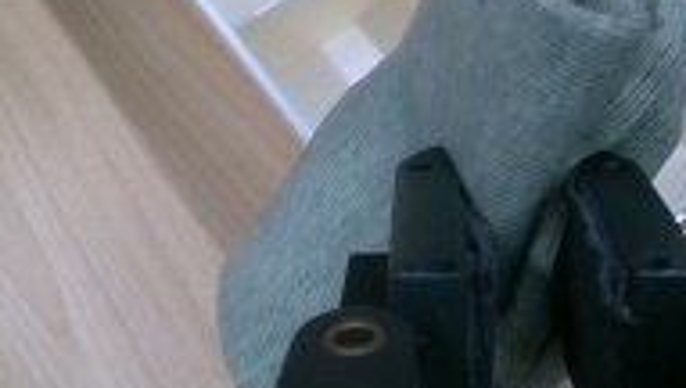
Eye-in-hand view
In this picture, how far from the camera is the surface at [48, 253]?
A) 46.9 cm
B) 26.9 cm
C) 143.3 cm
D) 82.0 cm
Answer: B) 26.9 cm
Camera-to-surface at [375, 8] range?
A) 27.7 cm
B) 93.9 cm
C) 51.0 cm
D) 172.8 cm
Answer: A) 27.7 cm
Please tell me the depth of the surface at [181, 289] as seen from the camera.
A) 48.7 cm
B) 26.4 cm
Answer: B) 26.4 cm
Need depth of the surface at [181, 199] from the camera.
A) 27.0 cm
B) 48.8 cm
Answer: A) 27.0 cm
